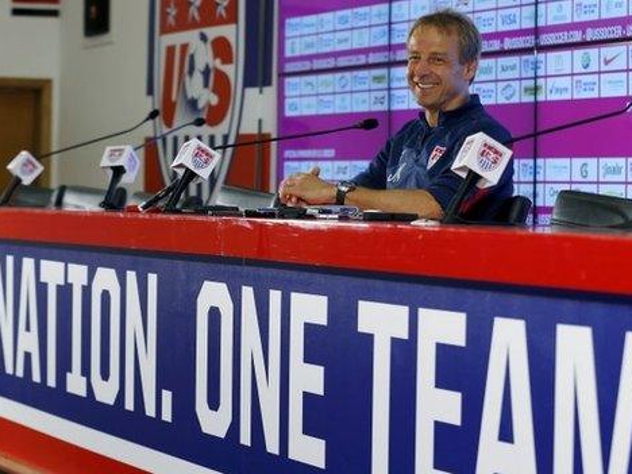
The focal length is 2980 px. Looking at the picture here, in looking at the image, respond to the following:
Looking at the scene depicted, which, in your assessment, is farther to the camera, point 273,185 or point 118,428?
point 273,185

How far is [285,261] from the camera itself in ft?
17.4

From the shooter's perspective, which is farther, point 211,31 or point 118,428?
point 211,31

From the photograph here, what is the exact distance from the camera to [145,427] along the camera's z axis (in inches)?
246

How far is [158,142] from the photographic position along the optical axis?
1638cm

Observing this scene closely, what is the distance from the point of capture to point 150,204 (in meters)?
7.04

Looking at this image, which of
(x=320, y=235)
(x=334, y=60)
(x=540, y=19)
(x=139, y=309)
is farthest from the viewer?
(x=334, y=60)

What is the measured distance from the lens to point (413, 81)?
7120mm

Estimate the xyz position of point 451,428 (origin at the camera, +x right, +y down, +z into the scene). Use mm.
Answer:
(207, 292, 4541)

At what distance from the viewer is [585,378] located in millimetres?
4043

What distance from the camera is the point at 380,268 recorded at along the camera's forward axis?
4.83m

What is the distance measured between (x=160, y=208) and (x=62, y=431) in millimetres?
563

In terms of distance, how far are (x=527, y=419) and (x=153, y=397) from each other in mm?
2069

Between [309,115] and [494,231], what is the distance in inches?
376

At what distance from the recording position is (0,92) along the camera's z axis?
19.7m

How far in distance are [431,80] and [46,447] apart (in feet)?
4.12

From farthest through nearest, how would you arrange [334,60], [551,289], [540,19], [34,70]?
[34,70] → [334,60] → [540,19] → [551,289]

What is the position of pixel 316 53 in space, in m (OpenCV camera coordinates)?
(0.00, -0.85, 13.71)

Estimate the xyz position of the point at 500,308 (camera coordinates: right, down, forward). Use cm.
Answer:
(27, 10, 435)

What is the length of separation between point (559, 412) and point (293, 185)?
2.77 metres

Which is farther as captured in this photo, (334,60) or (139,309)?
(334,60)

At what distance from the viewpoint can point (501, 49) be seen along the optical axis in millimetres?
11485

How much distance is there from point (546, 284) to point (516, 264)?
0.11 metres
